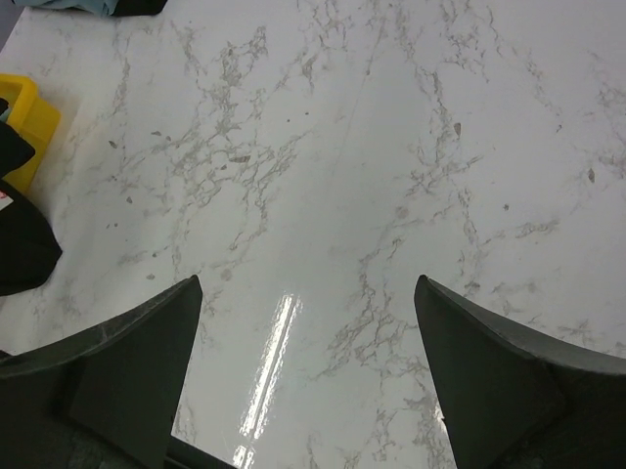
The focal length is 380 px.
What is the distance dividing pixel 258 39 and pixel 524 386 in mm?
506

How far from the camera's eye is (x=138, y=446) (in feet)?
0.31

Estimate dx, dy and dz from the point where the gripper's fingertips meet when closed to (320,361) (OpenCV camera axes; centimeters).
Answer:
(1.1, 9.9, 21.4)

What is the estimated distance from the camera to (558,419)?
6.3cm

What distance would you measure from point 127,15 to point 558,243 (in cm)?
62.2

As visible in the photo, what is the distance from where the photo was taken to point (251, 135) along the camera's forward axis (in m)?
0.45

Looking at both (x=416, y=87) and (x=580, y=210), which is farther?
(x=416, y=87)

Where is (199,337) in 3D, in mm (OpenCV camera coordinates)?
(-117, 106, 397)

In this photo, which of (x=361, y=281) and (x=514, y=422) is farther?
(x=361, y=281)

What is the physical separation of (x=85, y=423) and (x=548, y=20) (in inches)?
20.13

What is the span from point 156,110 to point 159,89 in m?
0.03

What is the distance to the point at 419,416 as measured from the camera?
33.2 cm

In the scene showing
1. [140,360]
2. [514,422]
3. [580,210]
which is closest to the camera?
[514,422]

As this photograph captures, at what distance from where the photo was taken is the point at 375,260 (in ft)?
1.23

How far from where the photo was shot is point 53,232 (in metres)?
0.48

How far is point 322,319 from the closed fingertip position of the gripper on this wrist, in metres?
0.23

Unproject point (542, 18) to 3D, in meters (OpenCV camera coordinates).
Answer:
(0.245, -0.231, 0.401)

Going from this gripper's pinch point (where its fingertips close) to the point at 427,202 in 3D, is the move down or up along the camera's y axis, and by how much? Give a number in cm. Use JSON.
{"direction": "up", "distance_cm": 5.3}

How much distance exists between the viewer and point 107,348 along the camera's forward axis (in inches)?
3.25

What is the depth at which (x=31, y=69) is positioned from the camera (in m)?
0.57

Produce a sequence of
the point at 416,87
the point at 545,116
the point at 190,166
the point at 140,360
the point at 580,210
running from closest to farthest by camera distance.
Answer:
the point at 140,360 < the point at 580,210 < the point at 545,116 < the point at 416,87 < the point at 190,166

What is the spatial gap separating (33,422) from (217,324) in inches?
13.62

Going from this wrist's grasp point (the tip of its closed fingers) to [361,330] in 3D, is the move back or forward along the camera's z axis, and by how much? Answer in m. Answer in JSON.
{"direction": "forward", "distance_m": 0.213}

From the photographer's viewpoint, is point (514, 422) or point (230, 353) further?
point (230, 353)

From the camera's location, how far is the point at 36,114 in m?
0.49

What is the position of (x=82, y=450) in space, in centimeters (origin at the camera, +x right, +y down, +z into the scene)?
(-4.4, 4.2, 7.4)

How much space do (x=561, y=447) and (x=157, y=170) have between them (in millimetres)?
476
